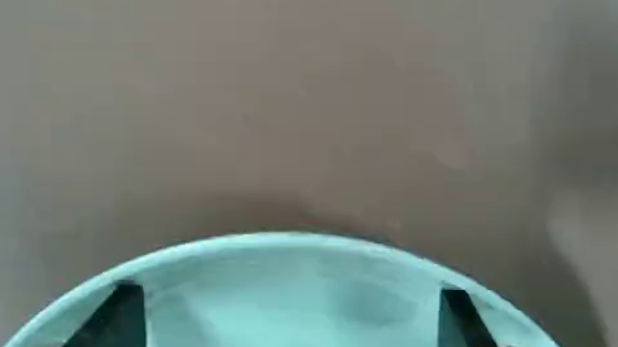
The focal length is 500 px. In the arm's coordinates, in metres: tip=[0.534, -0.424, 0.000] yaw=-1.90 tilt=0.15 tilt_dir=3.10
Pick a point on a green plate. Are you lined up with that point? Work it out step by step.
Green plate: pixel (294, 345)
Spot straight below the gripper: (295, 294)
Offset right in the image ≈ 0.000 m
Offset up in the image ≈ -0.015 m
Image right, in the arm's axes = (cos(yaw), sin(yaw)) = (cos(-1.90), sin(-1.90)) = (-0.323, -0.946)
Image up, in the arm's axes = (-sin(yaw), cos(yaw)) = (0.946, -0.323)
Move = offset right * image right + offset up * image up = 0.000 * (-0.323, -0.946) + (-0.015) * (0.946, -0.323) = (-0.014, 0.005) m
Target = tip + move = (0.534, -0.424) + (-0.014, 0.005) = (0.520, -0.419) m
Distance to move = sqrt((-0.014)^2 + 0.005^2) = 0.015 m
Lined up (within 0.02 m)? 0.015 < 0.02, so yes
